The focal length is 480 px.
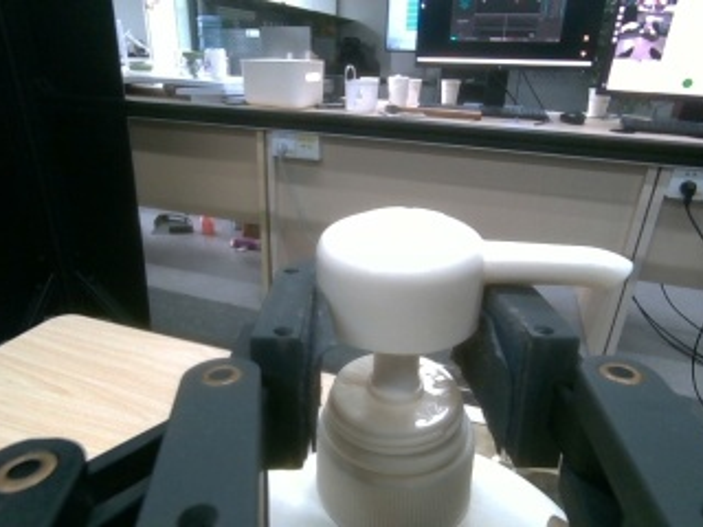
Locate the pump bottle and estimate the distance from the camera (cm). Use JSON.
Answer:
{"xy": [403, 273], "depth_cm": 7.6}

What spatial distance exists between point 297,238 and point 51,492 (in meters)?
1.65

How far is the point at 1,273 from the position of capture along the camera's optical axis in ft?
4.29

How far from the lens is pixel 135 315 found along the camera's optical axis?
1.43 m

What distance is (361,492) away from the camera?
0.08 metres

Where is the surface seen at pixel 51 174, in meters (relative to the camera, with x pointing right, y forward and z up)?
(-0.801, 1.266, 0.238)

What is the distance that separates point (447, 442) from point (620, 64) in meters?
1.78

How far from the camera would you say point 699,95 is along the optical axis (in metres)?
1.47

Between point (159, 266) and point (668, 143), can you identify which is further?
point (159, 266)

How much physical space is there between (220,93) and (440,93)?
84.3 centimetres

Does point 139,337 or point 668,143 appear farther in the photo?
point 668,143

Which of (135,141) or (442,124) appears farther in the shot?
(135,141)

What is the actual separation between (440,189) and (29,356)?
3.712ft

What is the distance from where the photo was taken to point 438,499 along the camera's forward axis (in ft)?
0.27

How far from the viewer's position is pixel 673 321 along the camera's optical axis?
1.68 metres

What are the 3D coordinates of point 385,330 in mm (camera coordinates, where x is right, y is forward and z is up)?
(6, 79, -11)

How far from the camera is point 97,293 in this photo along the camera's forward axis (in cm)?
139.8

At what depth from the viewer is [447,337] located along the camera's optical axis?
3.18 inches
